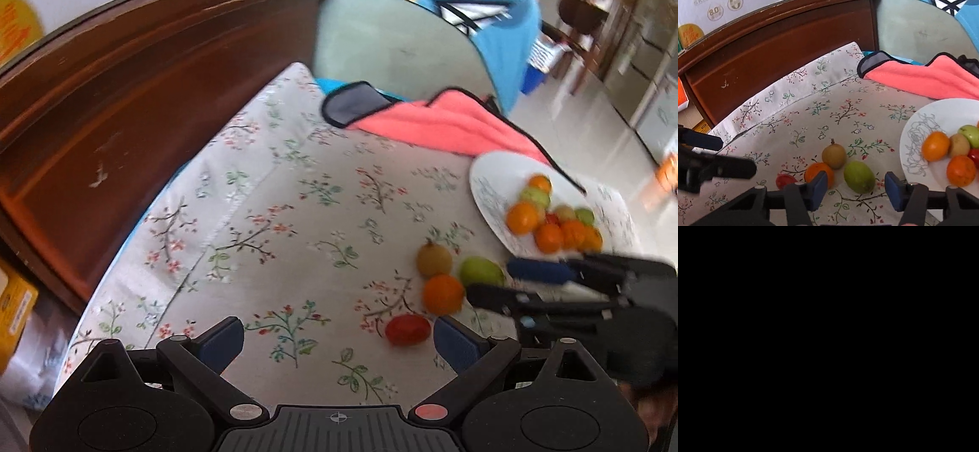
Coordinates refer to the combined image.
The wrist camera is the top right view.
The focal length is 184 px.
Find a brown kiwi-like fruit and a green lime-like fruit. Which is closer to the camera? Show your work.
Brown kiwi-like fruit: at (833, 156), depth ≈ 19.7 cm
Green lime-like fruit: at (859, 176), depth ≈ 16.8 cm
Depths: 16.8 < 19.7
Answer: green lime-like fruit
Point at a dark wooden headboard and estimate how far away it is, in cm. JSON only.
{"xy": [779, 47], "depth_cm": 30.2}
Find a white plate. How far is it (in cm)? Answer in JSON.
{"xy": [931, 114], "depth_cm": 23.2}
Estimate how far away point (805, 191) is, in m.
0.094
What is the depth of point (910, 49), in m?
0.395
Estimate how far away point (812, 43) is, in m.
0.341
